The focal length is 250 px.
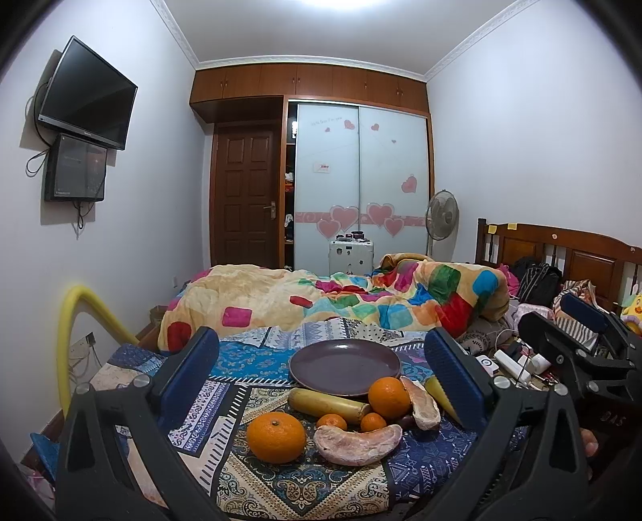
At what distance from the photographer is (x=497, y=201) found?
1428 millimetres

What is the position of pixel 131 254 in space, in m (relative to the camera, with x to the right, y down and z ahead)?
(-1.282, -0.027, 1.298)

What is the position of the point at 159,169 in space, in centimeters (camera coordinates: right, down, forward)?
(-133.3, -72.8, 159.8)

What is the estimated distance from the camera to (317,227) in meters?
2.310

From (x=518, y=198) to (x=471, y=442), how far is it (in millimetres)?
1633

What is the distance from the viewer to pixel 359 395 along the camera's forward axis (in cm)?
31.0

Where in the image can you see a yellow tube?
(64, 328)

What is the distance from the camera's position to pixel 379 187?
229.8 cm

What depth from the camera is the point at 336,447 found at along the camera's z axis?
211 millimetres

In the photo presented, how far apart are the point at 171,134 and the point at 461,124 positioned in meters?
2.604

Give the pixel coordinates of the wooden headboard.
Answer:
(562, 252)

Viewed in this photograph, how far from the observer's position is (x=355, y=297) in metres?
0.935

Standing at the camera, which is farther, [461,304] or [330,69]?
[330,69]

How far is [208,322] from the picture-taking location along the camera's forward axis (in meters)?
0.719

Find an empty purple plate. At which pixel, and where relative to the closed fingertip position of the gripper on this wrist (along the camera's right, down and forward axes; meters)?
(345,366), offset (0.043, 0.162, 0.291)

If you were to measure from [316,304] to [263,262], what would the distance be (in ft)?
7.137

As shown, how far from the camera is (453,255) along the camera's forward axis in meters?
2.055

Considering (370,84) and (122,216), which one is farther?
(370,84)

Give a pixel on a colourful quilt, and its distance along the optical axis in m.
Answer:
[341, 297], 0.970 m

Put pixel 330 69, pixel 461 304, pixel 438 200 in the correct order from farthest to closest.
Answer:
pixel 330 69
pixel 438 200
pixel 461 304

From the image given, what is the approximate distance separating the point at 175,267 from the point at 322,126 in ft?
6.409
